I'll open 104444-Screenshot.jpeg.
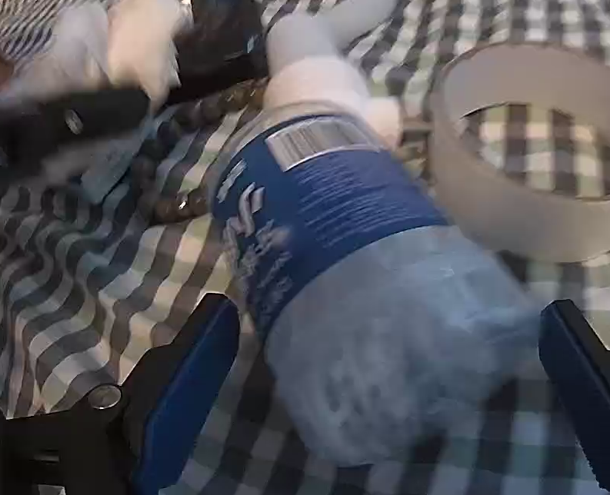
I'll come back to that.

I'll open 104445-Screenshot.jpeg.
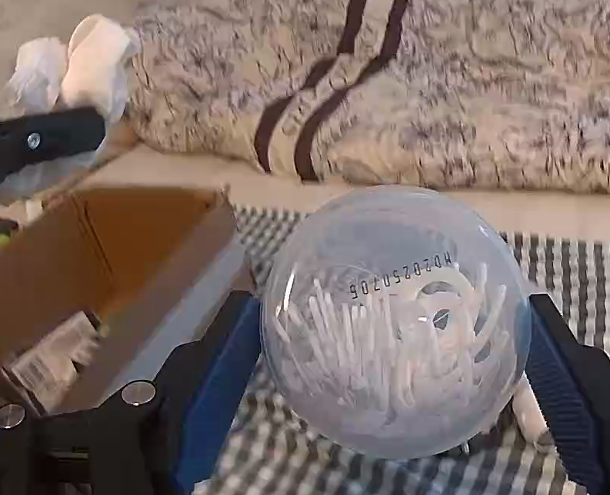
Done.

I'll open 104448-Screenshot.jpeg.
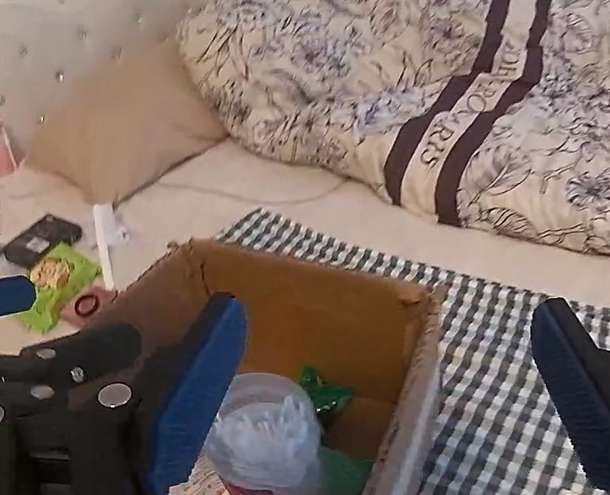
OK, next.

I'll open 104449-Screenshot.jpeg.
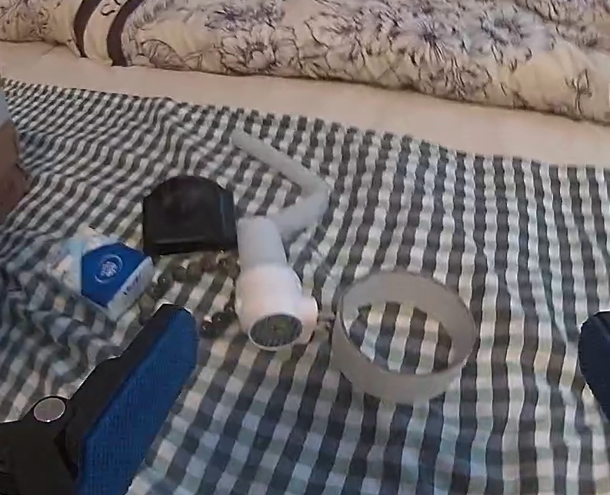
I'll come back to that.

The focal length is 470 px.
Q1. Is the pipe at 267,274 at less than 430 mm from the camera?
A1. yes

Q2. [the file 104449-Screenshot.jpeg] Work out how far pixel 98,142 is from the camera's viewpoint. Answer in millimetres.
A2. 468 mm

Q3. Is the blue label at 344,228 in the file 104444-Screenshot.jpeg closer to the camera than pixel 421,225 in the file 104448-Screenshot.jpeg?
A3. yes

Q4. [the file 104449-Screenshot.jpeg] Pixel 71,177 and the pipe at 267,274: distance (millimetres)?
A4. 263 mm

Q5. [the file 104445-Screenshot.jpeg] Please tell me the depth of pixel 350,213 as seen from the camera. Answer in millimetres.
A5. 118 mm

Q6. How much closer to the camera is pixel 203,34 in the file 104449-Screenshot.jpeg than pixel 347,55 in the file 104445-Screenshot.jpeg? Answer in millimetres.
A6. 318 mm

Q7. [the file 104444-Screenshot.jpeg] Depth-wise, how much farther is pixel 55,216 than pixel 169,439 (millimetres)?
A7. 131 mm

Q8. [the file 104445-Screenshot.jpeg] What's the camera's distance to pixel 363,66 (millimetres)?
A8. 877 mm

